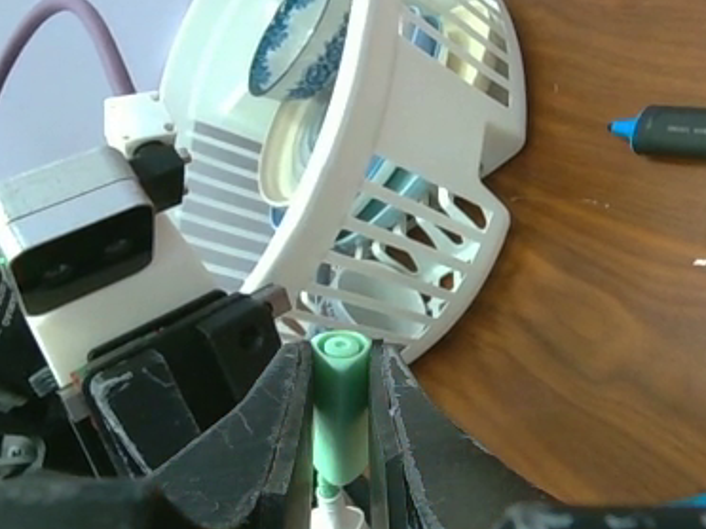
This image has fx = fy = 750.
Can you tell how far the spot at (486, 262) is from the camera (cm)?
46.7 centimeters
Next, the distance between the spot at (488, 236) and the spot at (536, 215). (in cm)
3.4 centimeters
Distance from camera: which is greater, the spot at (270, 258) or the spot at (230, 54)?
the spot at (230, 54)
